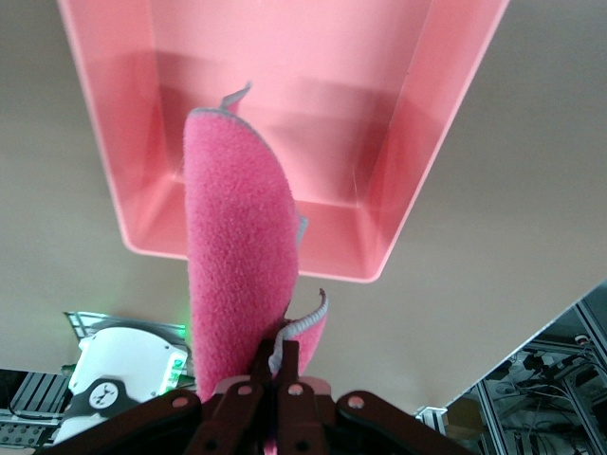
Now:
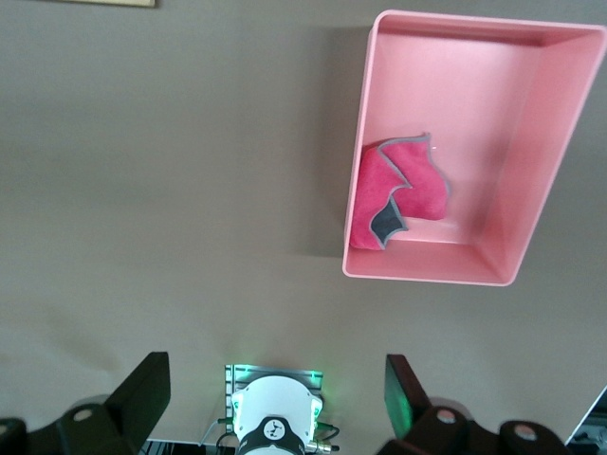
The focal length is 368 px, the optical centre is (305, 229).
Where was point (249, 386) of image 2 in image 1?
[97, 334]
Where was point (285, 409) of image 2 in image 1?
[125, 369]
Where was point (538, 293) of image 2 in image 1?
[437, 272]
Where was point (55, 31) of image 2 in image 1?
out of view
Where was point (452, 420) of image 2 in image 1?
on the gripper
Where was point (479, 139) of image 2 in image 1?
[360, 57]
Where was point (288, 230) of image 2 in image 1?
[89, 169]
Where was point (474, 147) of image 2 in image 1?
[352, 69]
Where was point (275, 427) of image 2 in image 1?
[105, 392]
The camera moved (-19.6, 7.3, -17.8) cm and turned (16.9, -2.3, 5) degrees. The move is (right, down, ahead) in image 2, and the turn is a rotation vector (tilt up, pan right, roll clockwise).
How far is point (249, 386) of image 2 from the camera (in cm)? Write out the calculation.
Match in image 1: (97, 334)
Lens distortion: small
Without the rotation = (97, 334) rotated by (-16.9, 2.3, -5) degrees = (103, 483)
Disparity in x = 103 - 249 = -146 px
Pixels from centre = 103 - 305 = -202 px
Depth = (focal length × move right - pixels from centre × move ahead) / disparity = (368 × (-19.6) - (-202) × (-17.8)) / (-146) = (-7212.8 - 3595.6) / (-146) = -10808.4 / (-146) = 74.0 cm
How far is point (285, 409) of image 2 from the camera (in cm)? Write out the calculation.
Match in image 1: (125, 369)
Lens distortion: small
Without the rotation = (125, 369) rotated by (-16.9, 2.3, -5) degrees = (132, 527)
Disparity in x = 132 - 285 = -153 px
Pixels from centre = 132 - 305 = -173 px
Depth = (focal length × move right - pixels from centre × move ahead) / disparity = (368 × (-19.6) - (-173) × (-17.8)) / (-153) = (-7212.8 - 3079.4) / (-153) = -10292.2 / (-153) = 67.3 cm
